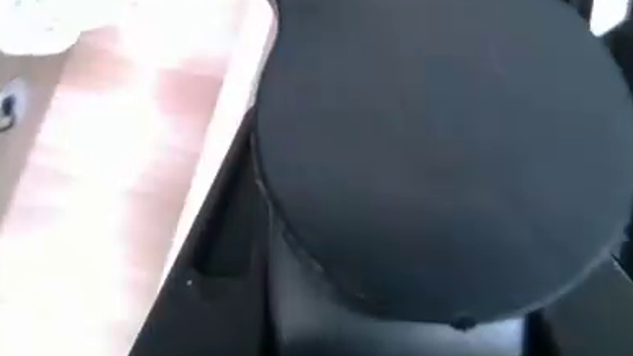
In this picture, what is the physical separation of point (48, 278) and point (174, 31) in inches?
12.95

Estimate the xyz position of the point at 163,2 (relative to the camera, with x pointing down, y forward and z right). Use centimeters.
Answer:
(-22.8, 67.4, -19.8)

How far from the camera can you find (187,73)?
656 millimetres

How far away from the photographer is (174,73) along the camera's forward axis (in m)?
0.656

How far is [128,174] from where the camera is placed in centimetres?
63.4

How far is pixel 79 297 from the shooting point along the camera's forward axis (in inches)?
24.15

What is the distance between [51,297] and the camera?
2.001 feet

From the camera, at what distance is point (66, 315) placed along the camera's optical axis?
61.0 centimetres

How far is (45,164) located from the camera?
626 millimetres

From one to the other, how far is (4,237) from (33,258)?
0.042 meters

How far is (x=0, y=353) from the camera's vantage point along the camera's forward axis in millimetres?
597

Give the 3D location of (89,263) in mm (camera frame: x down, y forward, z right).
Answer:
(97, 618, -260)

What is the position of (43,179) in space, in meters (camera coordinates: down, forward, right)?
(0.001, 0.624, -0.320)

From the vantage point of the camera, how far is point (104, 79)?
25.51 inches
